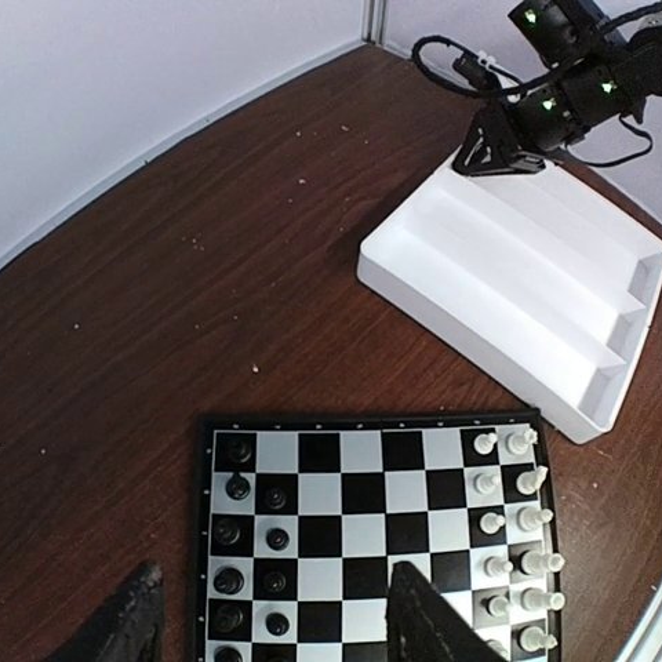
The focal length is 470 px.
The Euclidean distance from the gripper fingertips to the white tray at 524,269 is 43.6 centimetres.
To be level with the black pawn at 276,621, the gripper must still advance 11.7 centimetres.
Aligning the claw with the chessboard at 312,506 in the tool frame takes 2.7 centimetres right and 15.3 centimetres down.
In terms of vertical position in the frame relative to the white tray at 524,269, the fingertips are further down.
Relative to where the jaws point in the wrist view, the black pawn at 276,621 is 20.5 centimetres down.
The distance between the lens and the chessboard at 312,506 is 32.3 centimetres.
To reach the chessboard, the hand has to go right.
